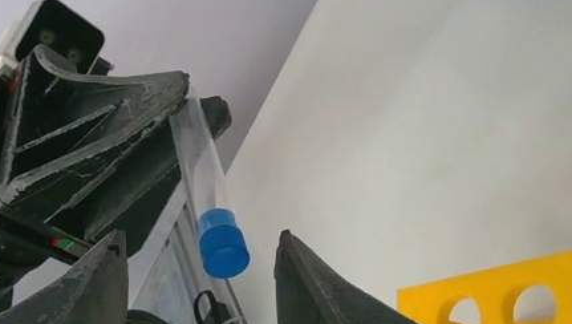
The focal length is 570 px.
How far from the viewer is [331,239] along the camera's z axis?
1.600 ft

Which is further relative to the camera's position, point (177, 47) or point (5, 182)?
point (177, 47)

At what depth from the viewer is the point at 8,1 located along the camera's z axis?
59.7cm

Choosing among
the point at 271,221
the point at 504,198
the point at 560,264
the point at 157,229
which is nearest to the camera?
the point at 560,264

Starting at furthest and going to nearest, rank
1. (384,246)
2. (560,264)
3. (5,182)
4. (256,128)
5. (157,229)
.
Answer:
(157,229)
(256,128)
(384,246)
(560,264)
(5,182)

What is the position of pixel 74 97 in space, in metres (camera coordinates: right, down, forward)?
(-0.091, -0.028, 0.237)

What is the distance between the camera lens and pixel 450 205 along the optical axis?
1.299 feet

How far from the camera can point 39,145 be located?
0.699 ft

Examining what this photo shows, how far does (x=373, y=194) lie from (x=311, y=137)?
12.4 cm

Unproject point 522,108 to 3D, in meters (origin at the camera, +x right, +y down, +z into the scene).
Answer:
(0.143, -0.033, 0.375)

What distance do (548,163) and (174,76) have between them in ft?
0.79

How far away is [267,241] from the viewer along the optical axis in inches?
22.64

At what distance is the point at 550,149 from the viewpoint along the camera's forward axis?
0.35 meters

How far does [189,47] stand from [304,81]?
0.17 metres

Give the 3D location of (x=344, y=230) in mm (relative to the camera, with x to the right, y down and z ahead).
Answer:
(46, 56, 479)

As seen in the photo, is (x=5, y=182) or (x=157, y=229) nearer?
(x=5, y=182)

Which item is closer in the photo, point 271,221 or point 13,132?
point 13,132

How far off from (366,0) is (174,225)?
39.2 centimetres

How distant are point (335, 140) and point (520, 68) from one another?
18.5 cm

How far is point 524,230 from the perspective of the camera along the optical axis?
344 mm

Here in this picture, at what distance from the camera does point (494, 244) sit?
1.171 ft

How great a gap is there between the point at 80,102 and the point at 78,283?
0.15m

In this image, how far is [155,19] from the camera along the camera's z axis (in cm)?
66.5
